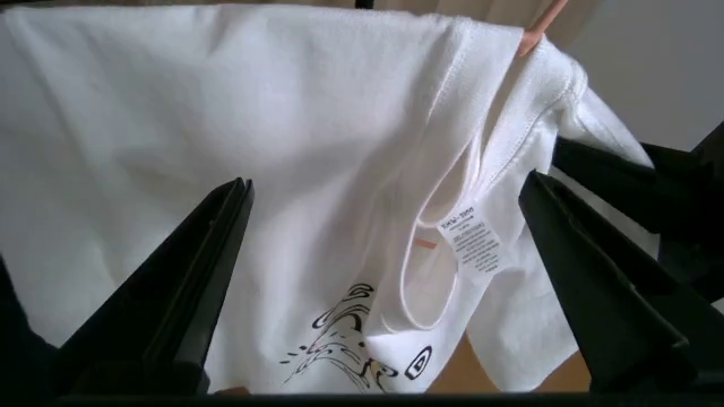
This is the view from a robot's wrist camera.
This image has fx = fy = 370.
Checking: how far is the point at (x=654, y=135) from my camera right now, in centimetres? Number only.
103.9
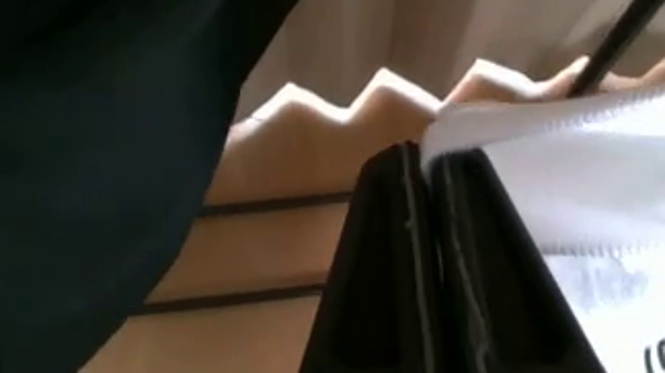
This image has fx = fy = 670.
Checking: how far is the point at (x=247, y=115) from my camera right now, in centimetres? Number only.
129.7
